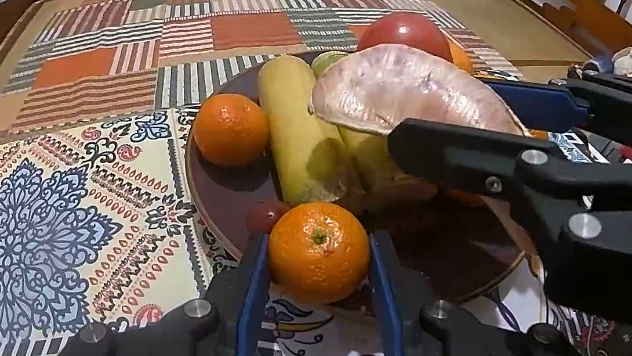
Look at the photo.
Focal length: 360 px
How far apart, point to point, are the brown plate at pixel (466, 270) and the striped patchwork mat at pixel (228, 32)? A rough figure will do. Straight line: 692 millimetres.
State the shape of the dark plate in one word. Round
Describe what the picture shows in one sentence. A gripper with black and blue fingers holds an orange fruit over a dark plate of assorted produce on a table covered with patterned cloth.
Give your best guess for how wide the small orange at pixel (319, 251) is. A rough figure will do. 32 millimetres or so.
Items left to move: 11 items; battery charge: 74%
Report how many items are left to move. 11 items
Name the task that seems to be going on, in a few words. Picking up or placing an orange fruit
